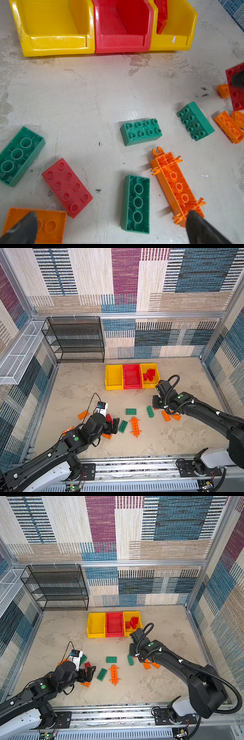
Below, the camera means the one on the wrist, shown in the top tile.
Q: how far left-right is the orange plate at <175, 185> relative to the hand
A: right: 97 mm
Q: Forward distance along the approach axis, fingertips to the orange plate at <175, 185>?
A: around 103 mm
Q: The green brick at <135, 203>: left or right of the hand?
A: right
